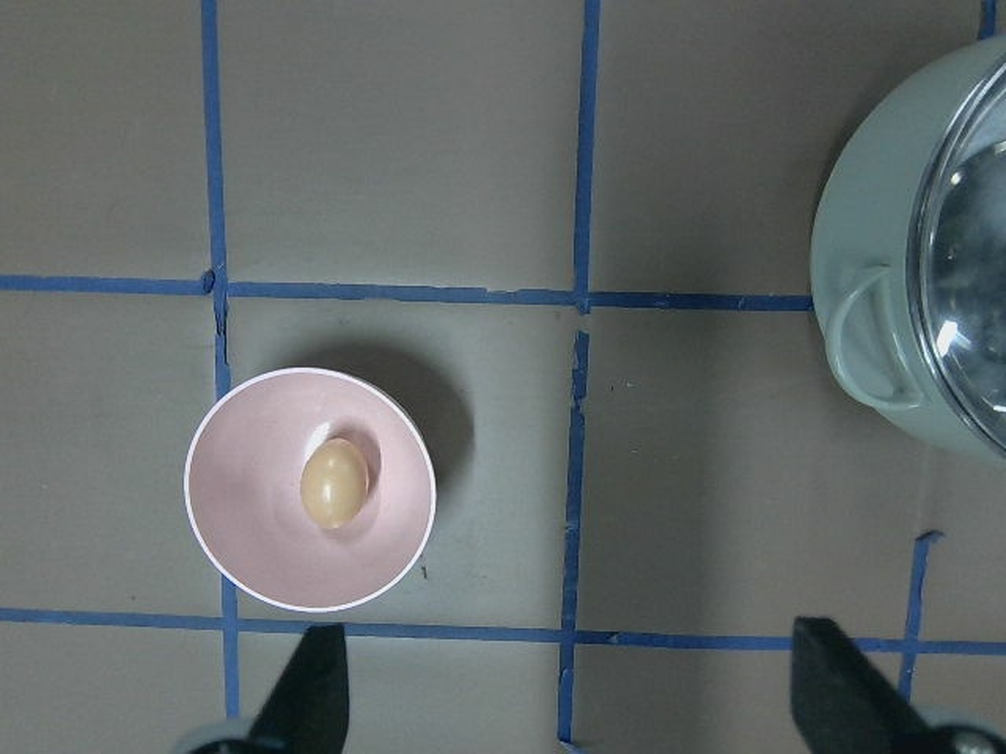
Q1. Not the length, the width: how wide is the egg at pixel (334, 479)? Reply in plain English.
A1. The physical width of the egg at pixel (334, 479) comes out to 1.9 in.

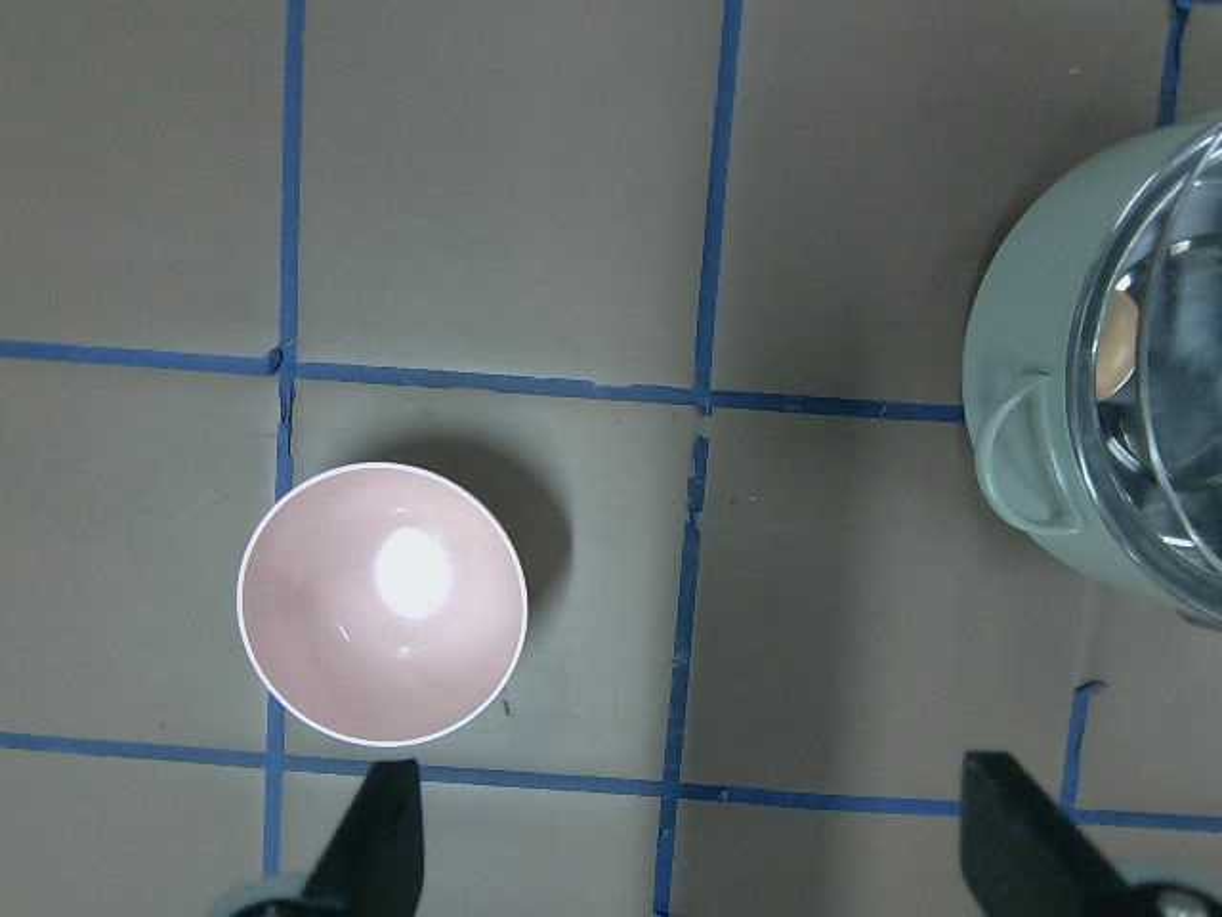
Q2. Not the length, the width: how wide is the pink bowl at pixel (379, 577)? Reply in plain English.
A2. The physical width of the pink bowl at pixel (379, 577) comes out to 5.8 in.

